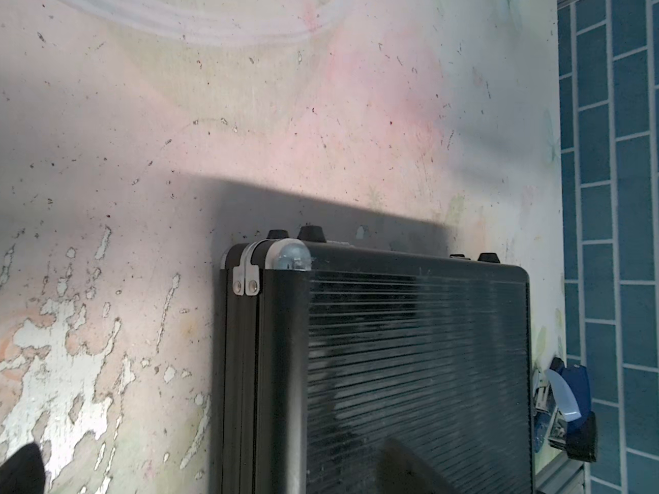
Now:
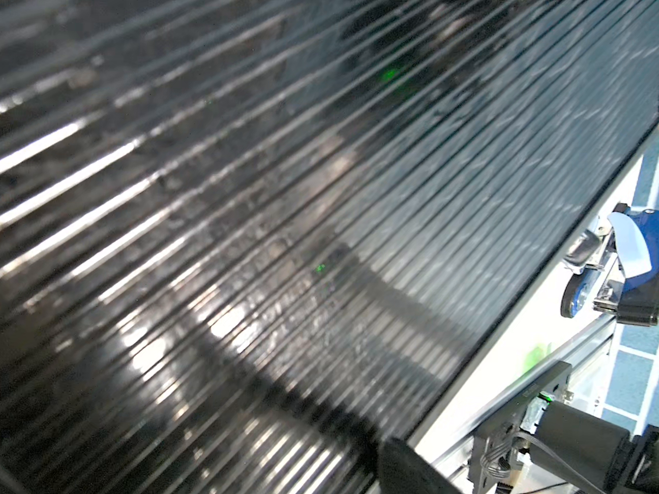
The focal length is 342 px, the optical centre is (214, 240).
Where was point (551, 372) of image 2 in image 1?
[529, 493]
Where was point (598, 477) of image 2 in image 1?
out of view
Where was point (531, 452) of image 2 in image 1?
out of view
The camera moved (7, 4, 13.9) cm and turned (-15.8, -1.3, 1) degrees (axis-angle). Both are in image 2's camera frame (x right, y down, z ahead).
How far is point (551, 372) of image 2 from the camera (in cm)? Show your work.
Same point in image 1: (529, 493)
Lens distortion: small, but non-square pixels can throw off triangulation
Depth ≈ 35.6 cm
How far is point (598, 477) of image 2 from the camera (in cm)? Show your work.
Same point in image 1: out of view, so can't triangulate
Depth ≈ 29.0 cm
